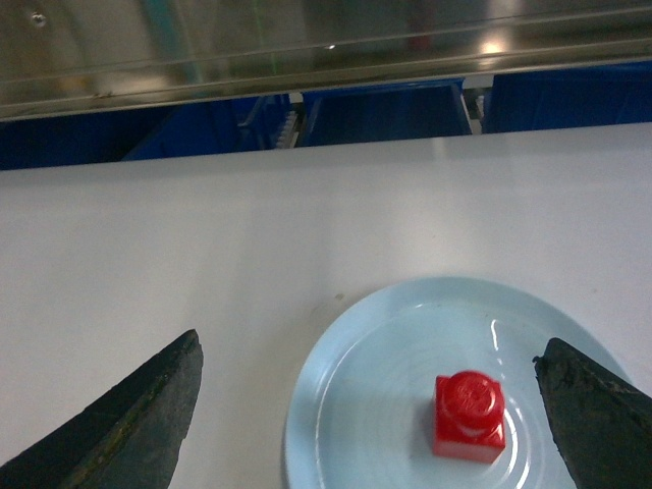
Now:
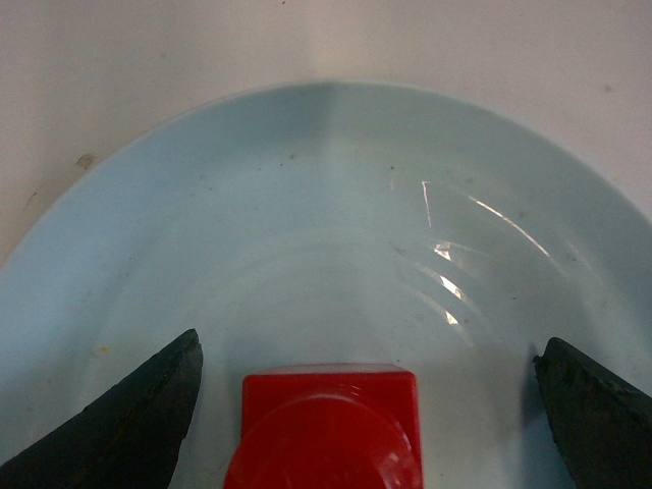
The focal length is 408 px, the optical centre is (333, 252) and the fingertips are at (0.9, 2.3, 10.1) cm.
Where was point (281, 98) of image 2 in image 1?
[439, 281]
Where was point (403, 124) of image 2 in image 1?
[493, 296]
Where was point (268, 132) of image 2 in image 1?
[430, 294]
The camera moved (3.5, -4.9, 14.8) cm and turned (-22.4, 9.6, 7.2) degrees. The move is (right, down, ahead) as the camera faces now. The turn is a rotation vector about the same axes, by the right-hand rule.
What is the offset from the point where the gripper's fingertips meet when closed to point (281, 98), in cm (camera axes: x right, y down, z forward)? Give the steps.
Same point in image 1: (439, 281)
Lens distortion: small
Corrected for the turn = (439, 281) rotated by (22.4, -9.6, -7.2) degrees = (364, 109)
Shift in x = 364 - 281 = 83 px
Pixels from centre = 364 - 333 = 31 px
Depth = (focal length × move right - pixels from centre × move ahead) / shift = (408 × 3.5 - 31 × 14.8) / 83 = (1428 - 458.8) / 83 = 969.2 / 83 = 11.7 cm
Right of the camera = (x - centre x) × depth / focal length = (281 - 333) × 11.7 / 408 = -1.5 cm
Down from the camera = (y - centre y) × depth / focal length = (98 - 252) × 11.7 / 408 = -4.4 cm
Offset = (right, down, depth) - fingertips = (-1.5, -4.4, 11.7) - (0.9, 2.3, 10.1) = (-2.4, -6.7, 1.6) cm
Between the fingers? no
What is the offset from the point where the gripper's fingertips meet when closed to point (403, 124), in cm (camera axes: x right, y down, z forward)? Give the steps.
Same point in image 1: (493, 296)
Lens distortion: small, but the point shifts too little to triangulate reliably
Estimated depth ≈ 11.8 cm
Right of the camera = (x - centre x) × depth / focal length = (403 - 333) × 11.8 / 408 = 2.0 cm
Down from the camera = (y - centre y) × depth / focal length = (124 - 252) × 11.8 / 408 = -3.7 cm
Offset = (right, down, depth) - fingertips = (2.0, -3.7, 11.8) - (0.9, 2.3, 10.1) = (1.1, -6.0, 1.7) cm
Between the fingers? no
